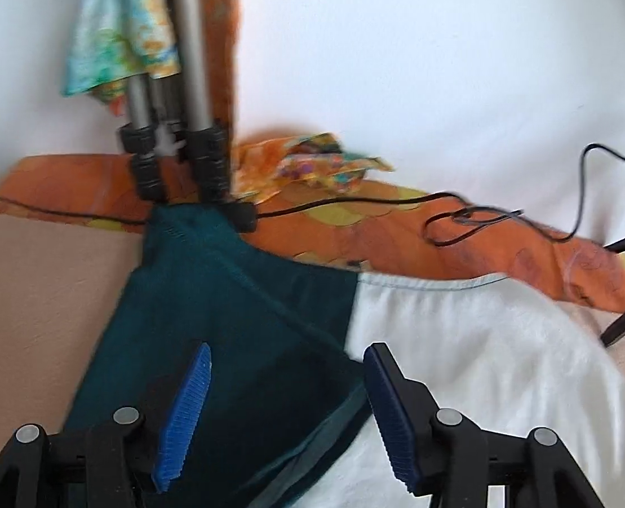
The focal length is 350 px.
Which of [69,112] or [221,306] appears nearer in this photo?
[221,306]

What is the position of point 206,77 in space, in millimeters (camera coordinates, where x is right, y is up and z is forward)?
(-55, 96, 164)

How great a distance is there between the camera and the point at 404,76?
20.1cm

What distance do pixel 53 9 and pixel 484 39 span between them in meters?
0.314

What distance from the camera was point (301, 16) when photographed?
0.584 ft

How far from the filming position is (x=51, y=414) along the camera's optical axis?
147 millimetres

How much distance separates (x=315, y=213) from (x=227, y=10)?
0.155 m

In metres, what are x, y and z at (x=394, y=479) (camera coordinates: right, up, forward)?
(0.044, -0.113, 0.146)

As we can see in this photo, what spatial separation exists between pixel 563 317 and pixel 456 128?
16.5 cm

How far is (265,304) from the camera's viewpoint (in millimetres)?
198

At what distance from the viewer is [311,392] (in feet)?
0.567

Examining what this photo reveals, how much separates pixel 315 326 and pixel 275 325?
2.2cm

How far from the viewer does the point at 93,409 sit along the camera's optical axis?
0.149 metres

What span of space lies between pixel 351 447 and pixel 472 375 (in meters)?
0.085

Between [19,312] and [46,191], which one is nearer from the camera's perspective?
[19,312]

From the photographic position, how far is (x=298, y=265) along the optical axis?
0.223 metres

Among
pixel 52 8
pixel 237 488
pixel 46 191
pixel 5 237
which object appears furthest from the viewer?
pixel 46 191

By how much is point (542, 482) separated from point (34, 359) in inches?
10.23

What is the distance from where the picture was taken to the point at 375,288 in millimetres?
216

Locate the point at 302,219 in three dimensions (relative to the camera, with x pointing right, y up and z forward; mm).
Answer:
(-7, 25, 250)

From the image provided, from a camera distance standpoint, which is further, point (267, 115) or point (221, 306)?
point (267, 115)

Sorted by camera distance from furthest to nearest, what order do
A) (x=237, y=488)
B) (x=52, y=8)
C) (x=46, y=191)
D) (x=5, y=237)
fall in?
(x=46, y=191) > (x=5, y=237) > (x=52, y=8) > (x=237, y=488)

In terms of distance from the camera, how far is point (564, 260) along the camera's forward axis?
10.08 inches
